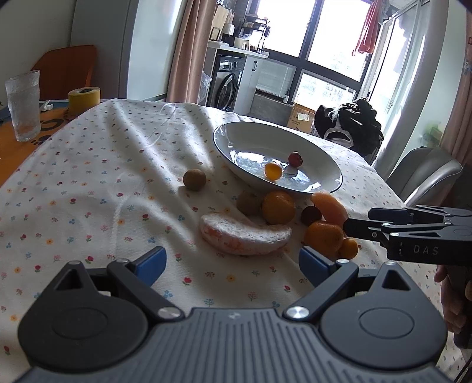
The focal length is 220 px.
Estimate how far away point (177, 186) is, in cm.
25.2
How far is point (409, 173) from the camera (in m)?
0.954
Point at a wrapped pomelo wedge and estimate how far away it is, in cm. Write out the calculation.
Pixel: (245, 236)
Edges: (199, 228), (285, 244)
Size in pixels = √((285 − 199)² + (244 − 228)²) = 87 px
Actual size ≈ 8.2 cm
Distance = focal length × actual size ÷ size in pixels = 220 × 8.2 ÷ 87 = 20.7 cm
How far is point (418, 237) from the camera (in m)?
0.113
